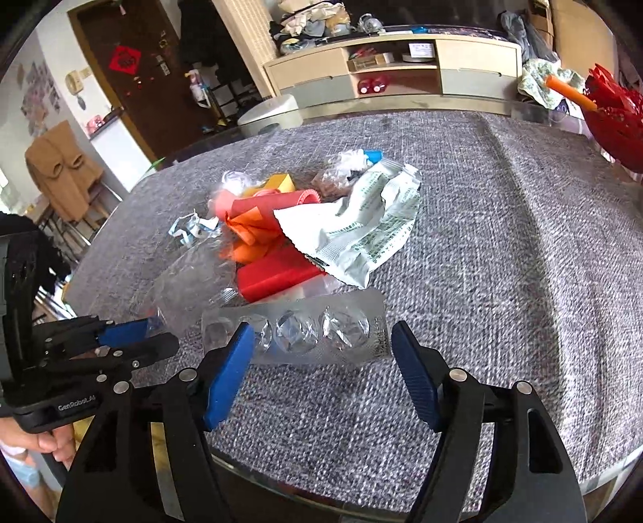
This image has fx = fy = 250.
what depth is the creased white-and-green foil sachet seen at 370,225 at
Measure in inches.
about 6.0 inches

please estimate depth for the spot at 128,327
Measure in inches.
about 5.8 inches

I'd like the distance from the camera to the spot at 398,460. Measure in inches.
about 3.4 inches

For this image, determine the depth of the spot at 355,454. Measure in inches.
about 3.7 inches

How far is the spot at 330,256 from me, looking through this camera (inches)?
about 5.2 inches

